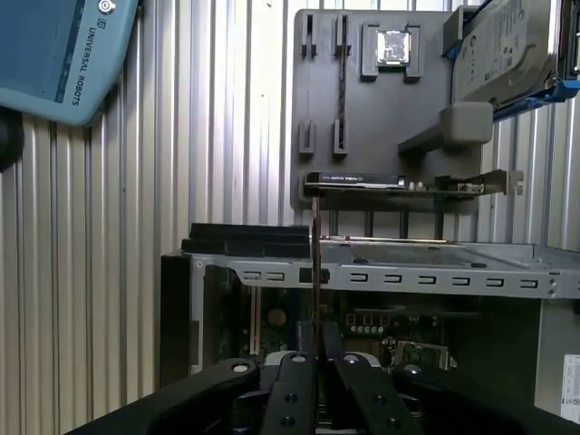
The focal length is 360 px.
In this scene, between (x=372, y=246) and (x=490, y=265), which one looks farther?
(x=372, y=246)

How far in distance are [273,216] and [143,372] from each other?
0.770ft

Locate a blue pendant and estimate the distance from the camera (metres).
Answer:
(63, 46), 0.362 metres

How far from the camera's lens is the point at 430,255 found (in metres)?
0.291

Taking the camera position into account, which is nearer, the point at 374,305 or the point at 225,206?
the point at 374,305

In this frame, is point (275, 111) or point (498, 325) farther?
point (275, 111)

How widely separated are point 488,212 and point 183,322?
1.123 feet

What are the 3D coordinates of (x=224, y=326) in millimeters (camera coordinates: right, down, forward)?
(-73, 116, 393)

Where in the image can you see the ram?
(314,263)

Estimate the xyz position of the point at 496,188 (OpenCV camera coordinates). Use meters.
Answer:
(0.168, -0.027, 0.290)

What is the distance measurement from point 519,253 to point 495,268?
18.5cm

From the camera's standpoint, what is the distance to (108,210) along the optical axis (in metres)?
0.402

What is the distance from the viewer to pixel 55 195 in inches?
15.94

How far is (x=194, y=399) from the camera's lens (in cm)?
9.0

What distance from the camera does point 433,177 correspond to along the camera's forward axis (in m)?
0.390

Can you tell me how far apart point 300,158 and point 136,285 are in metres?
0.235

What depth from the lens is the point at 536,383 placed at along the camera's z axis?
249 mm

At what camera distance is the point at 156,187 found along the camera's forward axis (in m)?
0.400

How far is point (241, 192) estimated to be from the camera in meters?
0.398
